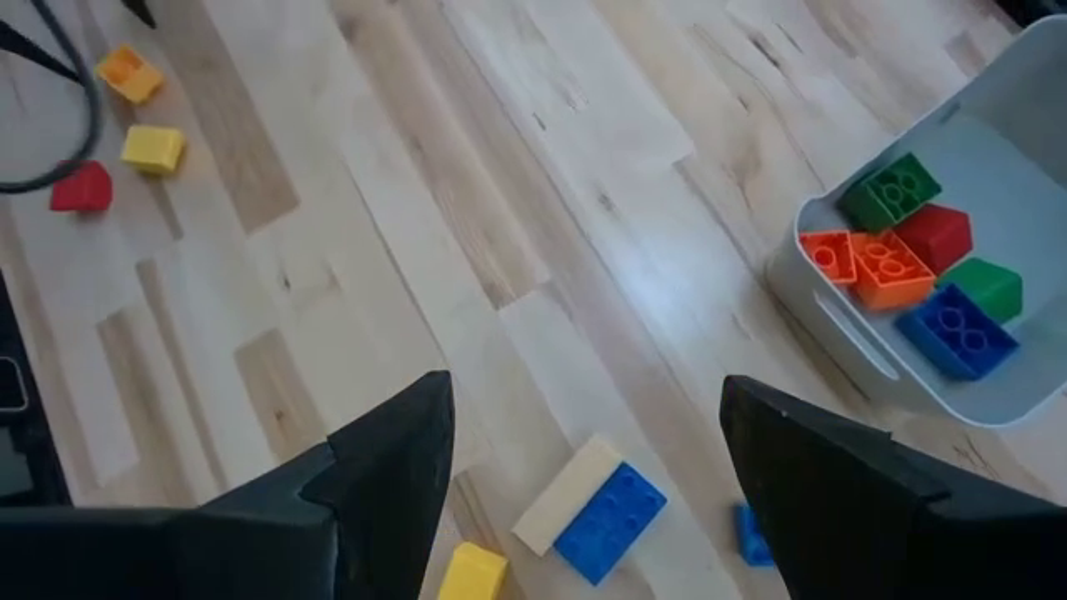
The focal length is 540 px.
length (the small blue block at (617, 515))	6.3 centimeters
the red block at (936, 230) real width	3.7 centimeters
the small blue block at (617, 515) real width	3.2 centimeters
